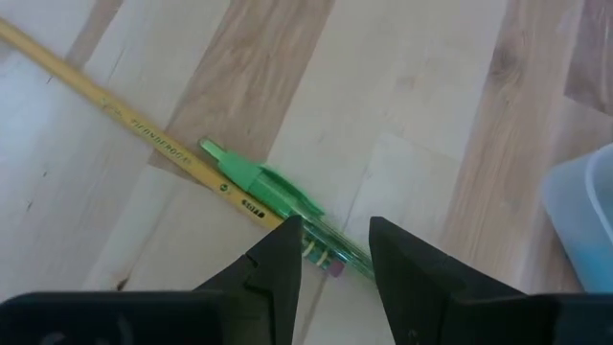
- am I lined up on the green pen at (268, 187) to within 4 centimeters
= Yes
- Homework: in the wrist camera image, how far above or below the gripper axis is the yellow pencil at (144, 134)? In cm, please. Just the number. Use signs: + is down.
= -2.5
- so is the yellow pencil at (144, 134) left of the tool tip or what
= Yes
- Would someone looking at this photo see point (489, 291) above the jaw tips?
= No
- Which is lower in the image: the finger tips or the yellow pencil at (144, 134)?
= The finger tips
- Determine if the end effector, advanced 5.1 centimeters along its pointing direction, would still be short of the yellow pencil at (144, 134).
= No
